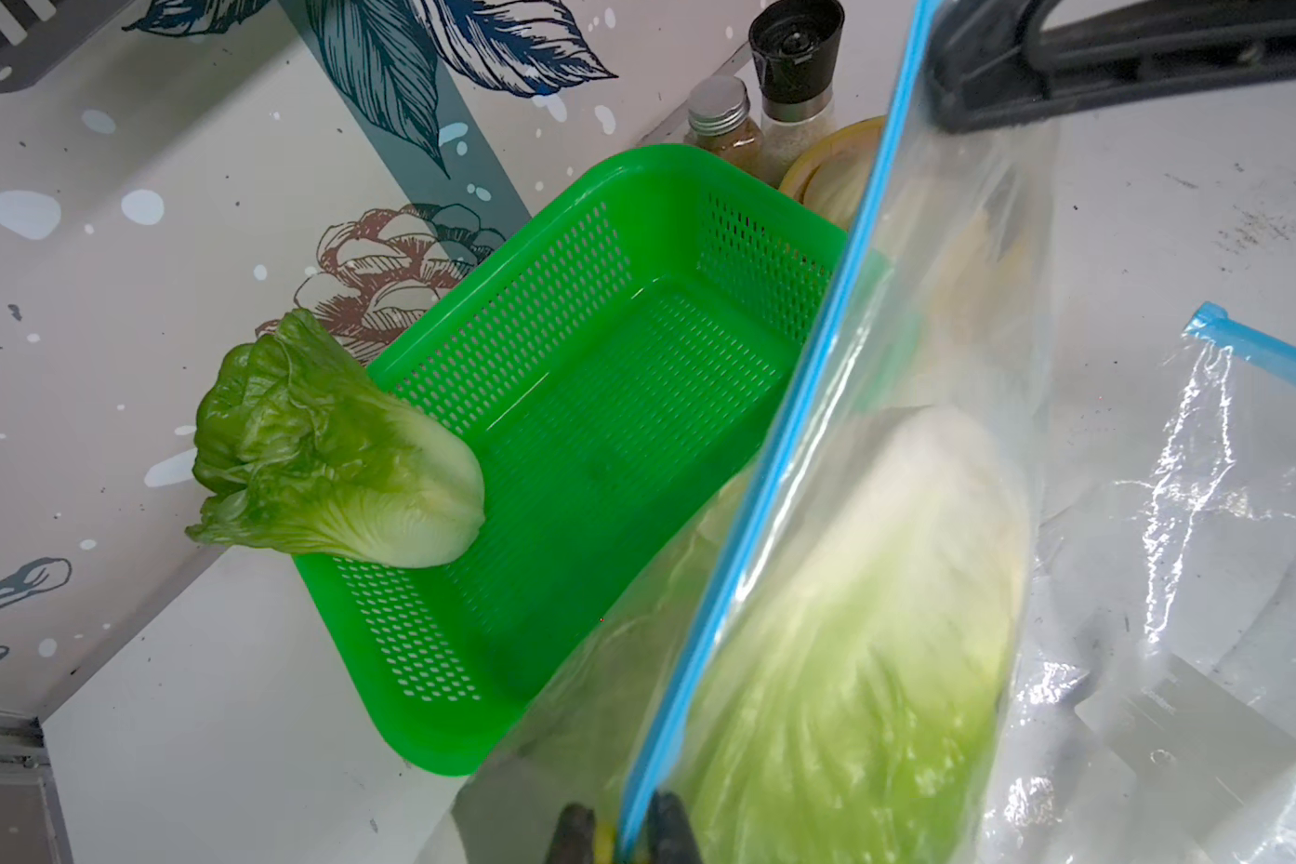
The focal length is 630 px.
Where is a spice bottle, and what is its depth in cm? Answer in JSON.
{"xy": [720, 126], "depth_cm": 43.5}
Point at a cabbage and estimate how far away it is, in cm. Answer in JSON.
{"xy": [329, 471], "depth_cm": 34.8}
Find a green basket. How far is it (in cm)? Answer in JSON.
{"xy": [602, 359], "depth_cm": 50.7}
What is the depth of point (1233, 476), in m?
0.36
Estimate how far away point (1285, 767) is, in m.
0.28
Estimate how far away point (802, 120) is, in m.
0.45
